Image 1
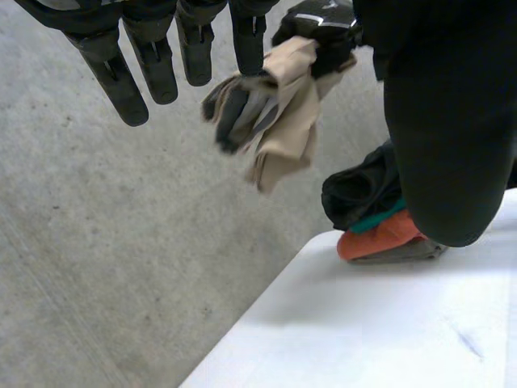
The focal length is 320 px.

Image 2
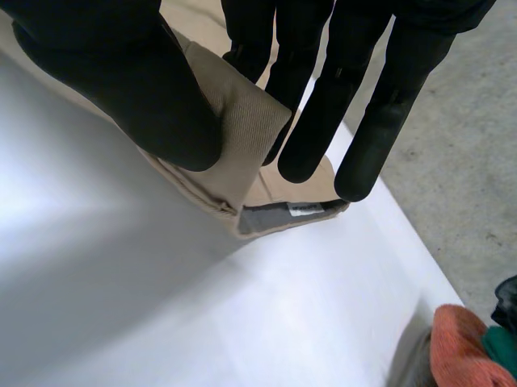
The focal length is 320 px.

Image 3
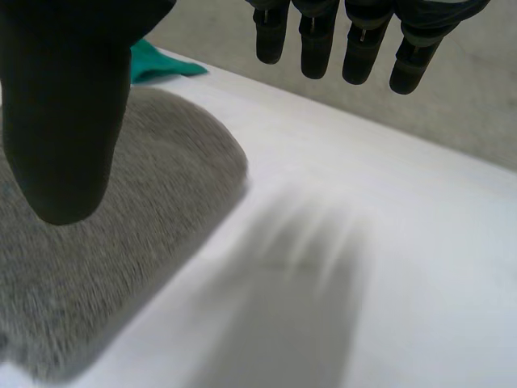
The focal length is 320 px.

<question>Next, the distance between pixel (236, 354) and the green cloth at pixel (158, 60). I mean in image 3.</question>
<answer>approximately 50.5 cm</answer>
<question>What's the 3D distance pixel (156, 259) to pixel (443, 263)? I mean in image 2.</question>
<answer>approximately 60.1 cm</answer>
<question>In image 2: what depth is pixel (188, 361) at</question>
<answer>approximately 19.4 cm</answer>
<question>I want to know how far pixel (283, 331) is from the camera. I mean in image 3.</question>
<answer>approximately 18.6 cm</answer>
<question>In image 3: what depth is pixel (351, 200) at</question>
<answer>approximately 33.1 cm</answer>
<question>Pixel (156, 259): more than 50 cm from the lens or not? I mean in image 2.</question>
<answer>no</answer>
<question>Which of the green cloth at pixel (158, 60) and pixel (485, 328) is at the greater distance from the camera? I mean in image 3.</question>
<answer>the green cloth at pixel (158, 60)</answer>
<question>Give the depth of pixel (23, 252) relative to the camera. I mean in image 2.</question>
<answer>approximately 17.0 cm</answer>
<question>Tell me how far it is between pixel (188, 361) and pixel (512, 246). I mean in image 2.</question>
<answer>approximately 60.7 cm</answer>
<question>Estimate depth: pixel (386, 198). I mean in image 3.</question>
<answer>approximately 35.5 cm</answer>
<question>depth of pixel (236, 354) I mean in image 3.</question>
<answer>approximately 17.0 cm</answer>
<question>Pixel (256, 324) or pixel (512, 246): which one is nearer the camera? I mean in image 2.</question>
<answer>pixel (256, 324)</answer>
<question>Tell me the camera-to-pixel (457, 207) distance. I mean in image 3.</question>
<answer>approximately 37.6 cm</answer>
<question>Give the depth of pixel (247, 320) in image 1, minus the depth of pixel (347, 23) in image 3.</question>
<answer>13.6 cm</answer>
